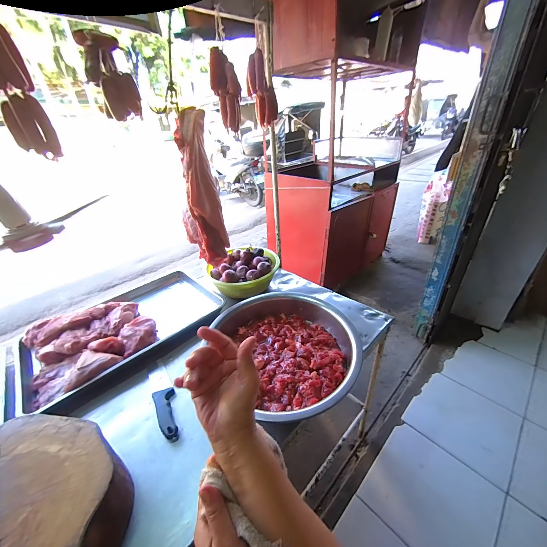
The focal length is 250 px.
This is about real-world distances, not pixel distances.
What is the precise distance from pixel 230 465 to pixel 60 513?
1.054 feet

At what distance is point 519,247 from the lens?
1408 mm

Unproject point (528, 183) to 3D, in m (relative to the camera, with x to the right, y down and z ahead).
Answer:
(1.281, -0.451, 1.251)

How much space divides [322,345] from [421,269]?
1.767 meters

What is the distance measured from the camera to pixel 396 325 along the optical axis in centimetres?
179.2

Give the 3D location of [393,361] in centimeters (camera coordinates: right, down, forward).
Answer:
(78.5, 57.6, 163.2)

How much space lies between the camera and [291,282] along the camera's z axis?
1040 mm

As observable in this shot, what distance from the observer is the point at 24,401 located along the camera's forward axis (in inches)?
24.36

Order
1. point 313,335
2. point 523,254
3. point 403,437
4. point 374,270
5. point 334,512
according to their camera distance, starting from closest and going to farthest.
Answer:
1. point 313,335
2. point 334,512
3. point 403,437
4. point 523,254
5. point 374,270

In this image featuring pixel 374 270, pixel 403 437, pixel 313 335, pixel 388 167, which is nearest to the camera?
pixel 313 335

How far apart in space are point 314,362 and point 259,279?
1.257 feet

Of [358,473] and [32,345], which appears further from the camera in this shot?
[358,473]

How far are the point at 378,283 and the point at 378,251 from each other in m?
0.300

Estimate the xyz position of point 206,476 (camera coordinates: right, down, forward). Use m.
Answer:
(-0.078, 0.239, 0.293)

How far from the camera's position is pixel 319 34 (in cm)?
126.2

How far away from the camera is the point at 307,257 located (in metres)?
1.874

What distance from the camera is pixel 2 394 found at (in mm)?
635

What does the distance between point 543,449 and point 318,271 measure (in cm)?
135.1

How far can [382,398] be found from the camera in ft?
4.363

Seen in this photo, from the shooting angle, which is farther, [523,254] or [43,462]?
[523,254]

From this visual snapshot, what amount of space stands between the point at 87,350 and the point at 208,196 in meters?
0.556

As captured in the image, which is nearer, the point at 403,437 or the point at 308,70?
the point at 403,437

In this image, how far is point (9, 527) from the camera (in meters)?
0.370
